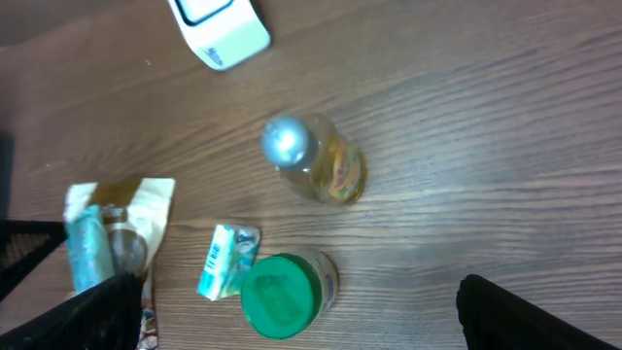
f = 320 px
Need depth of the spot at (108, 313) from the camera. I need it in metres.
0.079 m from the camera.
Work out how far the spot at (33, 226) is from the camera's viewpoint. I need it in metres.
Roughly 0.241 m from the viewpoint.
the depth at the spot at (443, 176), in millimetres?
Its depth is about 305 mm.
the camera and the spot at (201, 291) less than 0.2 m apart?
No.
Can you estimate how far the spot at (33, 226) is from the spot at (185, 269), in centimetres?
Somewhere around 17.8 cm.
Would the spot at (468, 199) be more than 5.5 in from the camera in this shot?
Yes.
